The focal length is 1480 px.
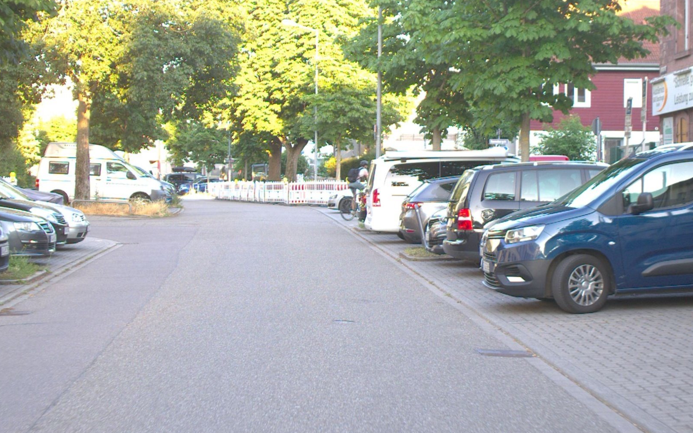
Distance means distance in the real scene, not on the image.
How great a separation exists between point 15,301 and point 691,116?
24882 mm

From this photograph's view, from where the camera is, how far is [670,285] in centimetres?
1582

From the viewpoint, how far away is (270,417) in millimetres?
9471

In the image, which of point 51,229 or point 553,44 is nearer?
point 51,229

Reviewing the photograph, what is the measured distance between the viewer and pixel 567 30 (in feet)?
84.3

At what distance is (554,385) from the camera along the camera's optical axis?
11.4 m

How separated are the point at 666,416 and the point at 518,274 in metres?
6.33

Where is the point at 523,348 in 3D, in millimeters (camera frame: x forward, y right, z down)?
(13770, 1656, 1221)

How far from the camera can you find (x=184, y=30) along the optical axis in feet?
165

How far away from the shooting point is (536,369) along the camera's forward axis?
485 inches

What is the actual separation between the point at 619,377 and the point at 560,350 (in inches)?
76.3

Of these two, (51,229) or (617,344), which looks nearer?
(617,344)

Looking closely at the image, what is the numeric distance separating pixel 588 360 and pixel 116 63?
37.4m

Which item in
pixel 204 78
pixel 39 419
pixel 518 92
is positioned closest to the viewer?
pixel 39 419

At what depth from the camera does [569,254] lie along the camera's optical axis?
15.8 meters

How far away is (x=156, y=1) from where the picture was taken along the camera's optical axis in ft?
163

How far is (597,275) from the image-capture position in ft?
52.0

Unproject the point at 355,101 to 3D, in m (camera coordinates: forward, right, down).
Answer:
(69.44, 0.40, -5.40)

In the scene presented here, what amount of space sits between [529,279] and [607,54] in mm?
10877

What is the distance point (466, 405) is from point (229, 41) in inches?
1575

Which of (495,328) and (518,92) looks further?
(518,92)

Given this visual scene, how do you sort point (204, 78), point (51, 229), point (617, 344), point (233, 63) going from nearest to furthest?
point (617, 344)
point (51, 229)
point (233, 63)
point (204, 78)

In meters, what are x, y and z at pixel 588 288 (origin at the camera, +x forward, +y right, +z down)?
(15.77, 2.59, 0.77)
